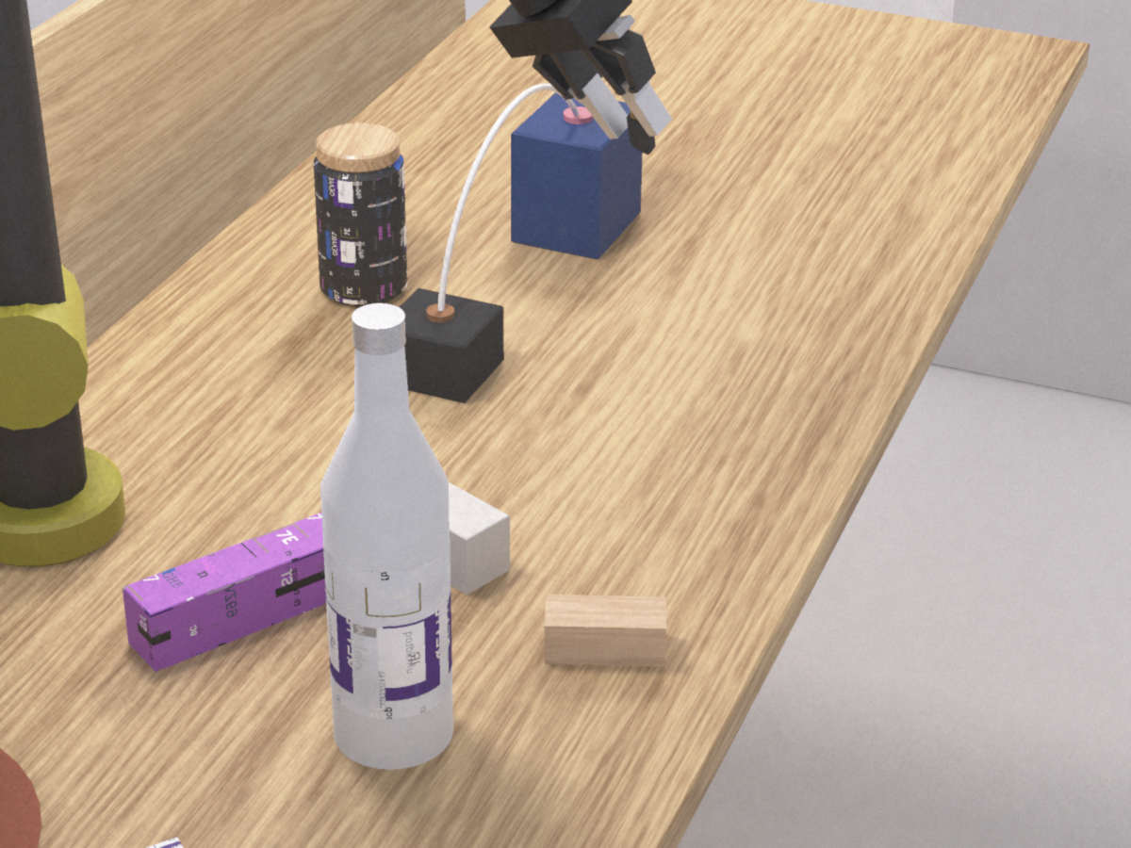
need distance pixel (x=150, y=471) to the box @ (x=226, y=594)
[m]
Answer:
0.23m.
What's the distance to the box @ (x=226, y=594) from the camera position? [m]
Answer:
1.53m.
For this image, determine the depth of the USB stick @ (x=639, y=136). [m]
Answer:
1.61m.
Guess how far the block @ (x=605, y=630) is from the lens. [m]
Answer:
1.52m.
